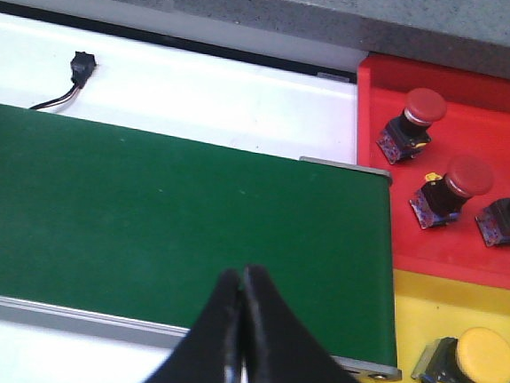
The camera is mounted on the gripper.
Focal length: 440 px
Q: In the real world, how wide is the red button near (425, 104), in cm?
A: 3.5 cm
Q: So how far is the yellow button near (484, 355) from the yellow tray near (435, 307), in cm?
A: 9.3 cm
